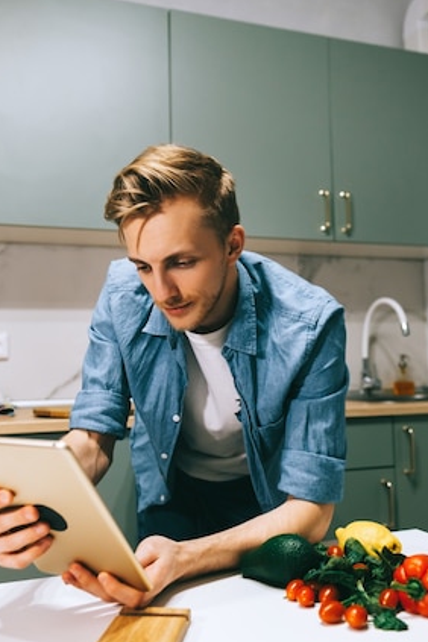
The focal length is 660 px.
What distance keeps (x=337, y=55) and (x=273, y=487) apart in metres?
1.90

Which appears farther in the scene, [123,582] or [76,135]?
[76,135]

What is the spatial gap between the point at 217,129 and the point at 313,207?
48 cm

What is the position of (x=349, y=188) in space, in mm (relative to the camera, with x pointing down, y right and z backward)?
(-528, 543, -2628)

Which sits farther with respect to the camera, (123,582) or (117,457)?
(117,457)

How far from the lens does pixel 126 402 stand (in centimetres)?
140

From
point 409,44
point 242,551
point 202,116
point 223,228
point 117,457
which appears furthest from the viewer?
point 409,44

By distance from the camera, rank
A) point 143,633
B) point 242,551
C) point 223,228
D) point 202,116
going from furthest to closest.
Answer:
point 202,116, point 223,228, point 242,551, point 143,633

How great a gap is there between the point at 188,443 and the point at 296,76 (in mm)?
1674

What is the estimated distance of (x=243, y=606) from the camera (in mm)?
827

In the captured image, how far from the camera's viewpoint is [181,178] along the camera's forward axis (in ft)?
3.73

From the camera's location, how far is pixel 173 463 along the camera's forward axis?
1.50m

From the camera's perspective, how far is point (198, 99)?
2413 millimetres

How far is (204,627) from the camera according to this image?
76cm

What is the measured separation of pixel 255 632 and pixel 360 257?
2.44m

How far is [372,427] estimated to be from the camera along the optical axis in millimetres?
2255

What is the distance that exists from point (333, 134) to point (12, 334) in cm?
147

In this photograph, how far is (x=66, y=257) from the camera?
256 centimetres

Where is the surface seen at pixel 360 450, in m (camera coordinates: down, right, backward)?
(0.44, 0.50, -2.24)

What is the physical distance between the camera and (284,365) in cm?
130

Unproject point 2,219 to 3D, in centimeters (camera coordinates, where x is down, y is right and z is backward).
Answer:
(-34, -70, -216)

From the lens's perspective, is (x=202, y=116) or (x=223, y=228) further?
(x=202, y=116)

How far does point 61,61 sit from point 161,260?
1429mm
